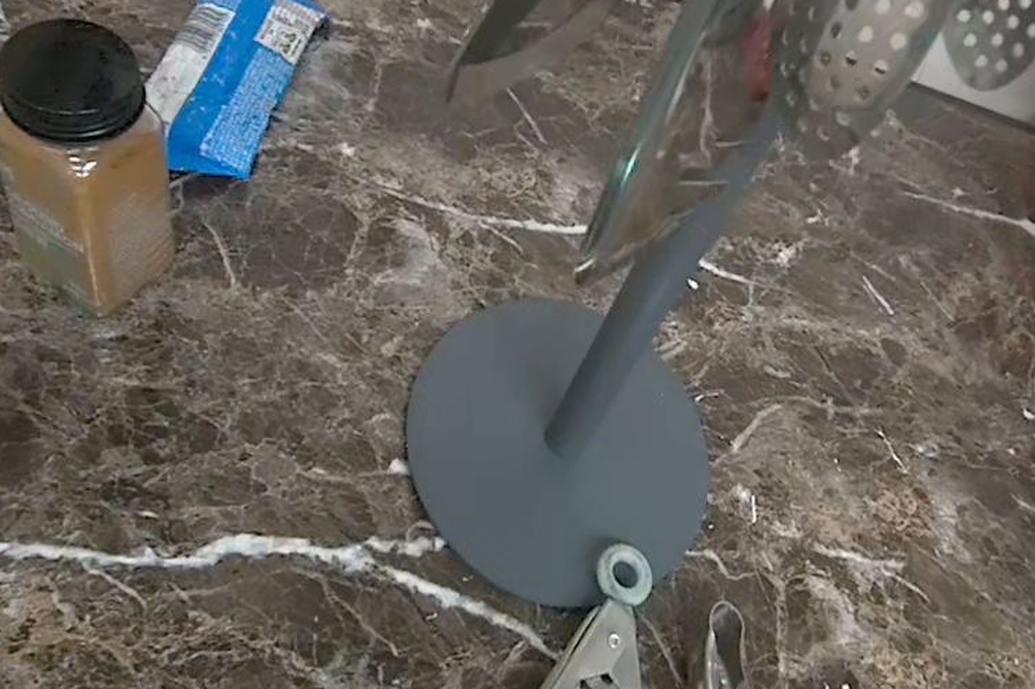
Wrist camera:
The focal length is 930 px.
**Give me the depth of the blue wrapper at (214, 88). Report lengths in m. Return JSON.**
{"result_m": 0.438}

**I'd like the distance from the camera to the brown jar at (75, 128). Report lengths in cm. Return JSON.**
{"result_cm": 30.4}

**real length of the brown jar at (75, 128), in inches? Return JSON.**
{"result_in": 4.2}

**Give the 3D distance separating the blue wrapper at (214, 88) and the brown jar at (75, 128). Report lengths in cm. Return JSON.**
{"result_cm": 14.1}

